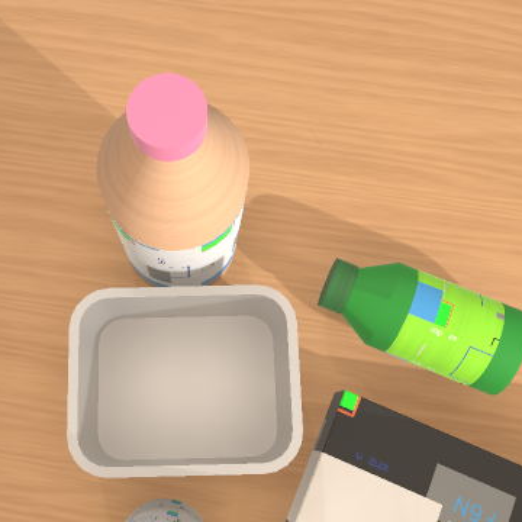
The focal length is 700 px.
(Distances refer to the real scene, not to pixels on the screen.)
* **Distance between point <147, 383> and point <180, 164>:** 180mm
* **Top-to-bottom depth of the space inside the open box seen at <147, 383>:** 70mm
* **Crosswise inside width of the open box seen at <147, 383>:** 83mm
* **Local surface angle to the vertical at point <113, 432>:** 90°
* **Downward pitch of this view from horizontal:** 76°
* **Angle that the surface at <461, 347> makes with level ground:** 28°
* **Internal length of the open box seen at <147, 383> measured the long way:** 105mm
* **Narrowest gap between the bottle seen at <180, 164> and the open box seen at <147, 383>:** 9mm
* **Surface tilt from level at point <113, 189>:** 60°
